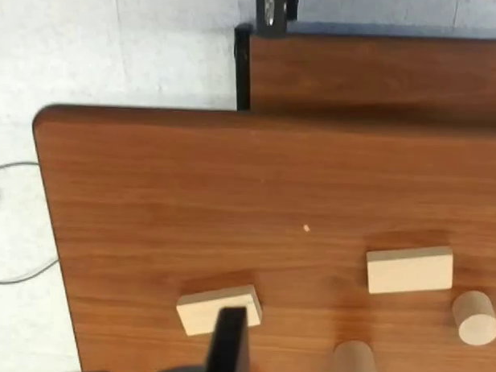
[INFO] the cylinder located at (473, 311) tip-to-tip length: 0.041 m
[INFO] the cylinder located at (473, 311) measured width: 0.028 m
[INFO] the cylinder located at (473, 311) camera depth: 0.427 m
